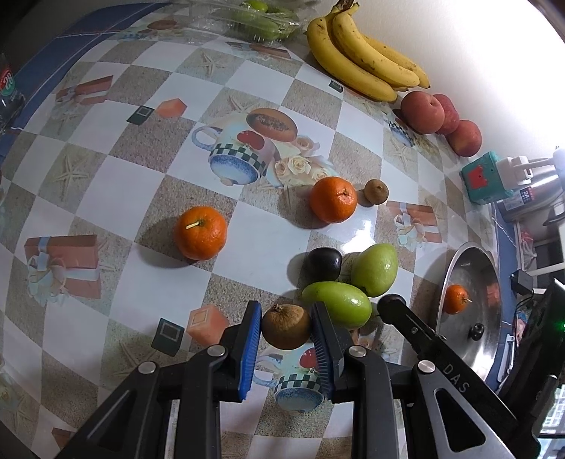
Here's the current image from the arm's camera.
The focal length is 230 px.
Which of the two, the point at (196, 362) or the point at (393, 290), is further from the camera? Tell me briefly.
The point at (393, 290), I'd say.
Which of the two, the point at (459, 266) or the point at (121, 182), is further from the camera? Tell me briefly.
The point at (459, 266), I'd say.
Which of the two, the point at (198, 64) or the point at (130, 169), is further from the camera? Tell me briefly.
The point at (198, 64), I'd say.
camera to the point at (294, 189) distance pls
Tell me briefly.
About 8.0in from the camera.
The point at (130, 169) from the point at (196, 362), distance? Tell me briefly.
It's about 6.7in.
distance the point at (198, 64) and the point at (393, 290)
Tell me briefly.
13.1in
